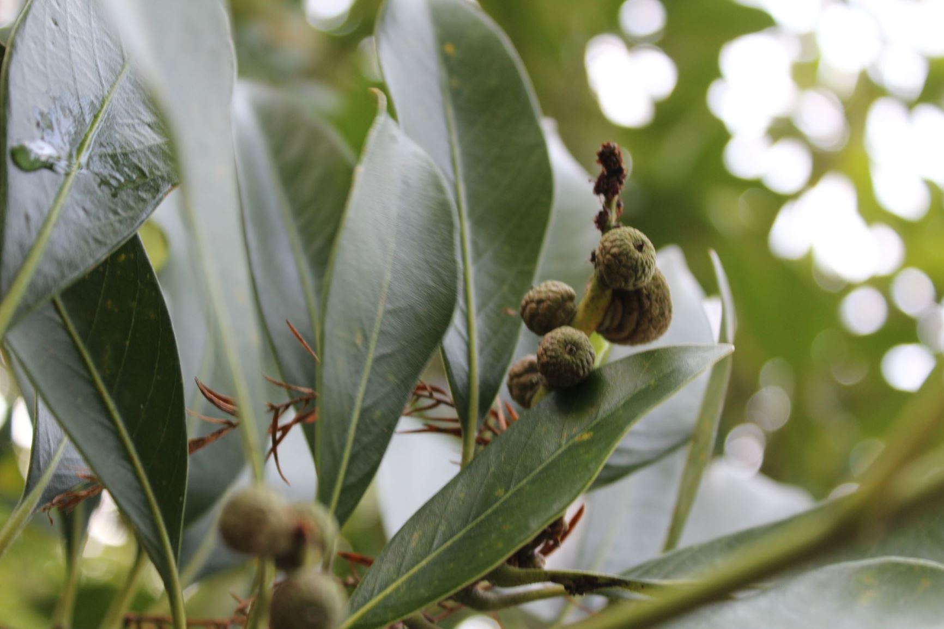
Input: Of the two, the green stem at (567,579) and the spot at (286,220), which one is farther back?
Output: The spot at (286,220)
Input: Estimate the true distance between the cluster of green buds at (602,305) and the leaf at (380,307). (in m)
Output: Approximately 0.052 metres
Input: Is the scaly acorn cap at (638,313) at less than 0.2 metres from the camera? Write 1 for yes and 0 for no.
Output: 0
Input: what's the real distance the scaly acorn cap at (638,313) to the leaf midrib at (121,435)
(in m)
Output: Approximately 0.118 metres
